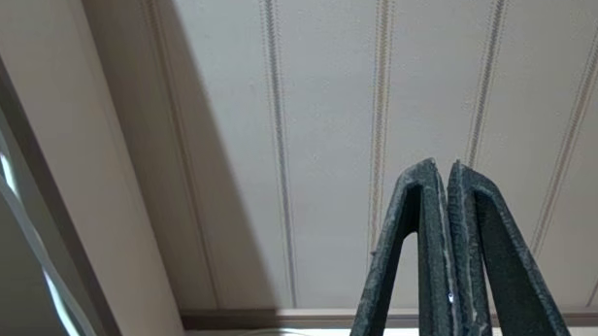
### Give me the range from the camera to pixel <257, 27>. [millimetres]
The camera is 658 mm from pixel <257, 27>.

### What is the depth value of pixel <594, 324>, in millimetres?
It's about 955 mm away.

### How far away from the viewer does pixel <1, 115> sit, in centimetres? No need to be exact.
Close to 53 cm.

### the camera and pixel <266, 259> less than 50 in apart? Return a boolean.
True

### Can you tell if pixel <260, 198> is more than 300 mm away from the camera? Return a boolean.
True

